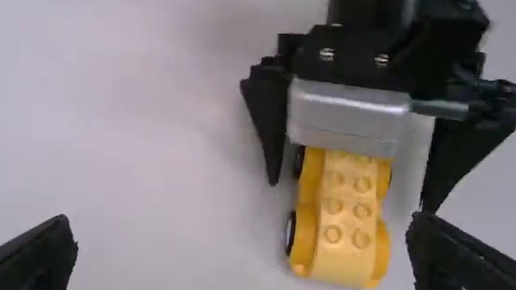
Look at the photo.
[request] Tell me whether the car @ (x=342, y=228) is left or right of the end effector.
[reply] Right.
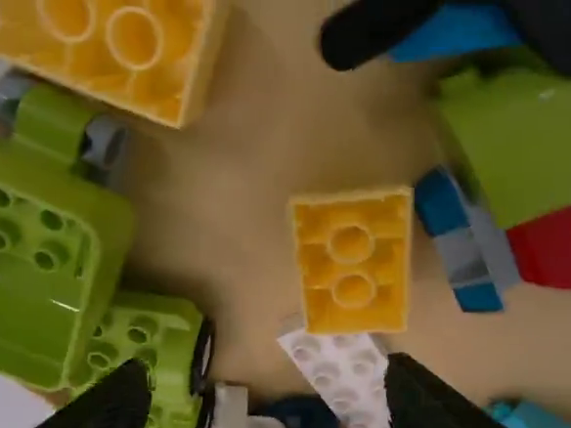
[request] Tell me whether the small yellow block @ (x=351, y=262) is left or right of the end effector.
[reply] Right.
